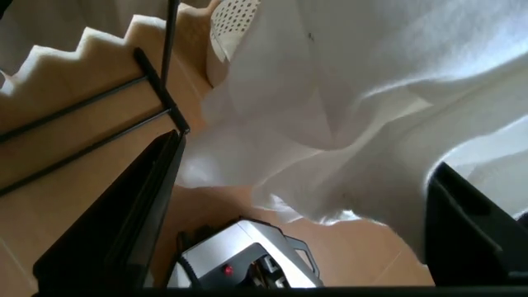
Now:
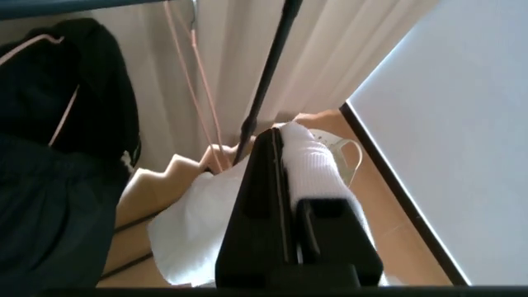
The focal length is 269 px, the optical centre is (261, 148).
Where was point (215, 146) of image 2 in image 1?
[142, 18]
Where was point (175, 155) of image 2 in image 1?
[86, 28]
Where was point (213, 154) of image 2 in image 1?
[141, 30]
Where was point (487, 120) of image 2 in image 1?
out of view
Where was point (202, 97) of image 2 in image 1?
out of view
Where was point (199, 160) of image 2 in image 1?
[122, 36]
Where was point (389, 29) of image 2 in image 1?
out of view
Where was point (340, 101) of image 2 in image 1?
out of view
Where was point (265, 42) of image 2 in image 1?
out of view
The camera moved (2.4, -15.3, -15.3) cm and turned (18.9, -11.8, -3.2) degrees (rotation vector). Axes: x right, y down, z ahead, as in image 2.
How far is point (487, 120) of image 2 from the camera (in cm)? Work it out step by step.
In image 1: out of view, so can't triangulate
Depth ≈ 103.8 cm
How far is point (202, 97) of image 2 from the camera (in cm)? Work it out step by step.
In image 1: out of view, so can't triangulate
Depth ≈ 101.8 cm
